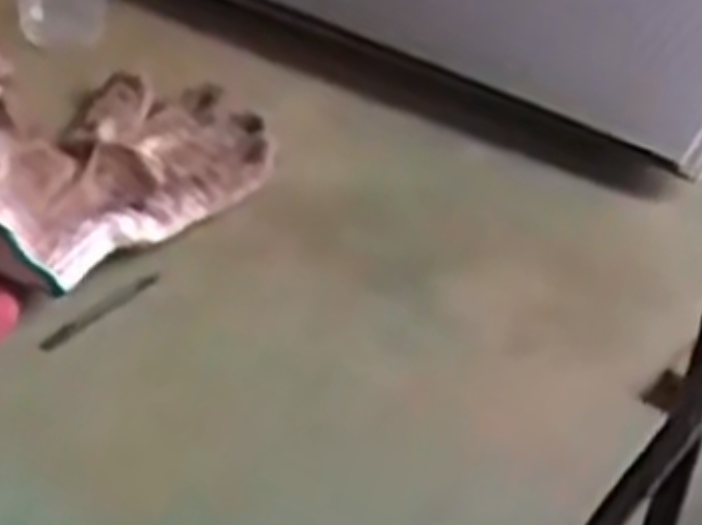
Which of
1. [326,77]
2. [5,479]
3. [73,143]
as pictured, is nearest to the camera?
[5,479]

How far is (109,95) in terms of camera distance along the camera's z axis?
0.830m

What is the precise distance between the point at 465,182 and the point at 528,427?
16.3 cm

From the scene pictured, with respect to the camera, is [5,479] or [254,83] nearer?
[5,479]

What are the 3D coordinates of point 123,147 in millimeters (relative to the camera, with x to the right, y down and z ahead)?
(-115, -58, 783)

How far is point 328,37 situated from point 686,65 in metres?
0.284

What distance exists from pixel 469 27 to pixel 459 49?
1.11 inches

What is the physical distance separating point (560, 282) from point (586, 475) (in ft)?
0.380

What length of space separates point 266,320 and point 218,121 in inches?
5.58

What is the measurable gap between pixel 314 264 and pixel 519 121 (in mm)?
149

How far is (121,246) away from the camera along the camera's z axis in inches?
28.52

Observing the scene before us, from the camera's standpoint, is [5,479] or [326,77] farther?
[326,77]

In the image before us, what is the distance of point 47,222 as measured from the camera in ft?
2.352

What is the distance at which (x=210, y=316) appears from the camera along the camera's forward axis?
71.8cm

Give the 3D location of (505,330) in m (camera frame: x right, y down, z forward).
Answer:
(0.071, 0.032, 0.725)

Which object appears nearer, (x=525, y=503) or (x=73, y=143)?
(x=525, y=503)

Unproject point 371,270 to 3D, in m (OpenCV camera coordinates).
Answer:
(0.009, 0.004, 0.744)

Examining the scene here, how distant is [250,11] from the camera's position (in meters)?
0.880

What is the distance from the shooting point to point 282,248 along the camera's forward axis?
29.47 inches

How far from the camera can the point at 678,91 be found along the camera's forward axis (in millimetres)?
1058

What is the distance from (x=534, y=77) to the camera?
108.8 cm

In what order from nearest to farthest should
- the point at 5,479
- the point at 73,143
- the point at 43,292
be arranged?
1. the point at 5,479
2. the point at 43,292
3. the point at 73,143

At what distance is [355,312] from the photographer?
2.397 ft
